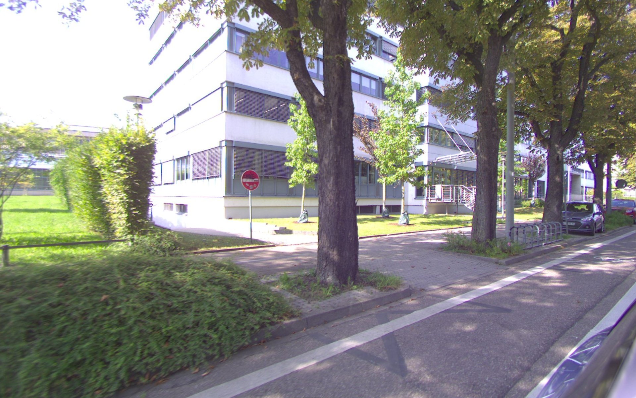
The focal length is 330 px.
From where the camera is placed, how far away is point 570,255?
8.88 m

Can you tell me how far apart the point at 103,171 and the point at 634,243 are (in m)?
16.6

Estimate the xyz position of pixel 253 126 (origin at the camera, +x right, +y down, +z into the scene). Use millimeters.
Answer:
(-3339, -3652, 18166)

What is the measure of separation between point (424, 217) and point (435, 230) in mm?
6835

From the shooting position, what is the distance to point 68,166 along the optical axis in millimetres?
12728

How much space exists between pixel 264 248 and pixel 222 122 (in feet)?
34.0

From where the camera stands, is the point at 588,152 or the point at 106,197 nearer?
the point at 106,197

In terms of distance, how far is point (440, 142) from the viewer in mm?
27433

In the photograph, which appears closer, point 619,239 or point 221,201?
point 619,239

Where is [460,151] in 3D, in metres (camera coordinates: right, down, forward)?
(13.00, -3.73, 29.15)

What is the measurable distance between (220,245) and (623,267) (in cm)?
944

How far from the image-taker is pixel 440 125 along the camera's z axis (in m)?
27.1

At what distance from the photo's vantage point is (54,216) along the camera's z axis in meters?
15.3

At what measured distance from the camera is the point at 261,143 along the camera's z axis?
724 inches

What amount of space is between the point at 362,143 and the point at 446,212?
33.1 ft

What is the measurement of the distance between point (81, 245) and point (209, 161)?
11.3 meters

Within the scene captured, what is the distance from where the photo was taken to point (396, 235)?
12.5m

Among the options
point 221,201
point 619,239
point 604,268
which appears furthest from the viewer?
point 221,201

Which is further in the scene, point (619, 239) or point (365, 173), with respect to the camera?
point (365, 173)

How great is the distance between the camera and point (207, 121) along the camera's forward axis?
1892cm

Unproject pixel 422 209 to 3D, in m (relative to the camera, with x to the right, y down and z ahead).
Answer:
(8.75, 1.09, 26.45)

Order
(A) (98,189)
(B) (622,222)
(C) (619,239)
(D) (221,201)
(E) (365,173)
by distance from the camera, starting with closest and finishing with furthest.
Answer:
(A) (98,189) → (C) (619,239) → (D) (221,201) → (B) (622,222) → (E) (365,173)

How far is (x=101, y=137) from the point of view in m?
8.59
